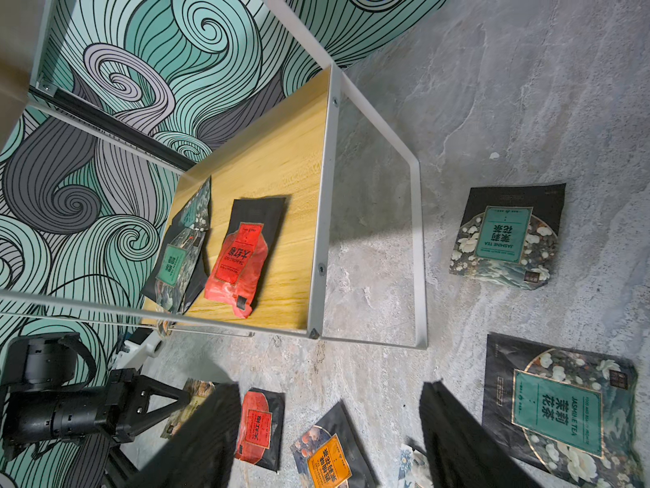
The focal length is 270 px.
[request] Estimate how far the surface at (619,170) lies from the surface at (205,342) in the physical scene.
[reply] 591 mm
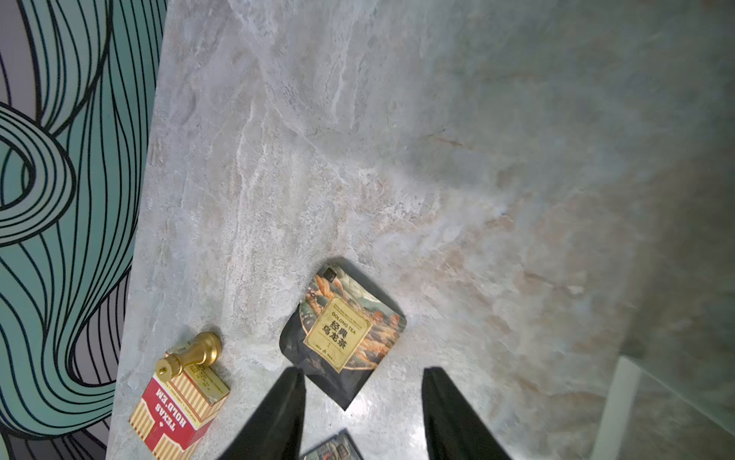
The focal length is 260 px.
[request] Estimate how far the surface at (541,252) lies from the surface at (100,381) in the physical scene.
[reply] 502 mm
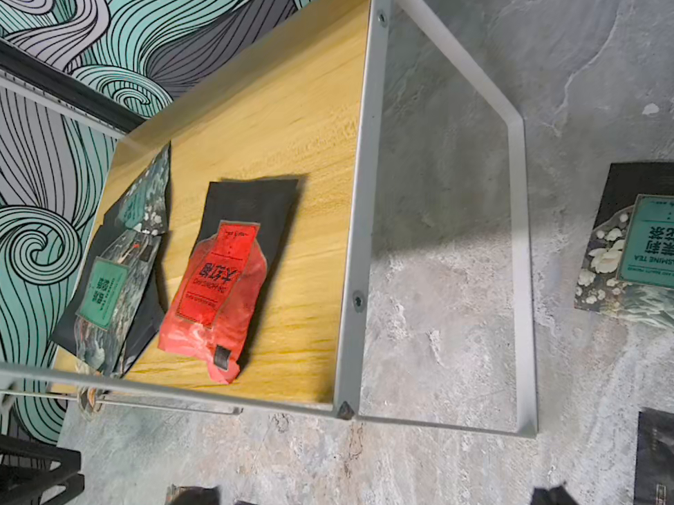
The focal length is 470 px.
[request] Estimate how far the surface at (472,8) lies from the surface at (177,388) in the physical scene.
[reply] 356 mm
